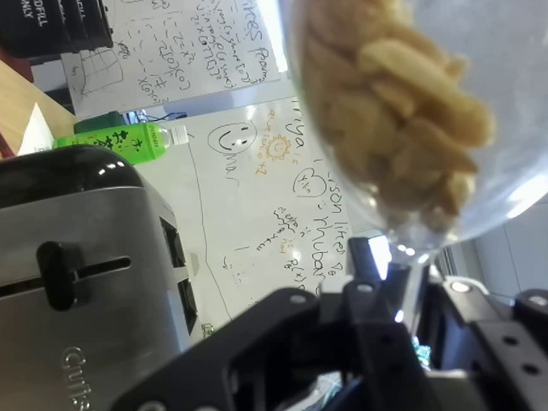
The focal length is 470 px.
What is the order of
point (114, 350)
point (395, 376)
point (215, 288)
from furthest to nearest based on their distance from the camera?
point (215, 288)
point (114, 350)
point (395, 376)

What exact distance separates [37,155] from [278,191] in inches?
33.20

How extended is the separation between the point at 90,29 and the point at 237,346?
1.518 metres

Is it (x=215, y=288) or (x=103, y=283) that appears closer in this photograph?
(x=103, y=283)

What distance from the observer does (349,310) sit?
114 millimetres

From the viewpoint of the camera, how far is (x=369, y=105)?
11.2cm

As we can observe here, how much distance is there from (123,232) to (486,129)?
0.686 ft

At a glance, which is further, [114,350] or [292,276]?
[292,276]

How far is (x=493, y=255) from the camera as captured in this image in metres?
3.027

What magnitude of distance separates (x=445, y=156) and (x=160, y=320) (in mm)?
199

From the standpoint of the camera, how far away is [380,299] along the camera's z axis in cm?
12.0

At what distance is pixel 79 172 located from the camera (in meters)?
0.274

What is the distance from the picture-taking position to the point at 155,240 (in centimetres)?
28.2

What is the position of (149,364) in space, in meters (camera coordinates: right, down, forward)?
(-0.066, 0.085, 0.252)

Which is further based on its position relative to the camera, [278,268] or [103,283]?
[278,268]

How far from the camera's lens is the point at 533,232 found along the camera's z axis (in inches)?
103.25

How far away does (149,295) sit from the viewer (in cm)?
26.2

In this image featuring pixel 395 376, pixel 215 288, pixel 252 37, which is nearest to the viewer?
pixel 395 376

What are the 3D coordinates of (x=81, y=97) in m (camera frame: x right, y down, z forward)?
(-0.630, -0.357, 1.596)

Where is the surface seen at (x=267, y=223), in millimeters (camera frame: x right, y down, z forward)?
(-13, 42, 1094)

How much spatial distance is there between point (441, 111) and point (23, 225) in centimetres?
22.6

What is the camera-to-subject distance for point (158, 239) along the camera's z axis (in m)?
0.290

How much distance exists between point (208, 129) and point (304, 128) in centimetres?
23.1
